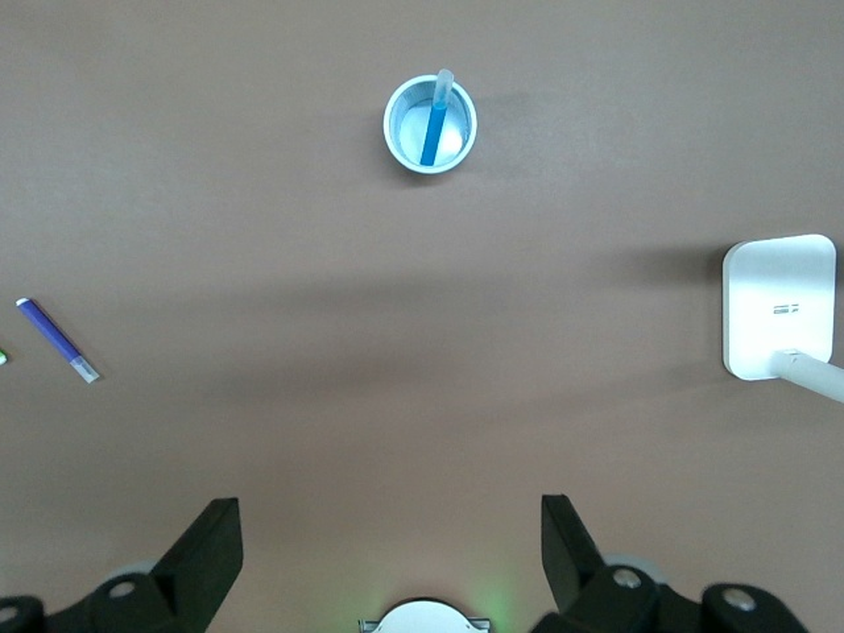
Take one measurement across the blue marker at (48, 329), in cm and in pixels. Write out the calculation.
True span ≈ 13.3 cm
Opposite edges: (21, 299), (94, 380)
Apparent span = √((94 - 21)² + (380 - 299)²) = 109 px
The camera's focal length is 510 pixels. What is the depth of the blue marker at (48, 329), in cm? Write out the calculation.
Depth = focal length × true span / apparent span = 510 × 13.3 / 109 = 62.2 cm
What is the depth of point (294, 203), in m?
0.606
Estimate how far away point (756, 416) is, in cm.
64.2
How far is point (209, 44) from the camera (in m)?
0.570
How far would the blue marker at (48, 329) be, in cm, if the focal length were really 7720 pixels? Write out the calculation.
Depth = focal length × true span / apparent span = 7720 × 13.3 / 109 = 942.0 cm
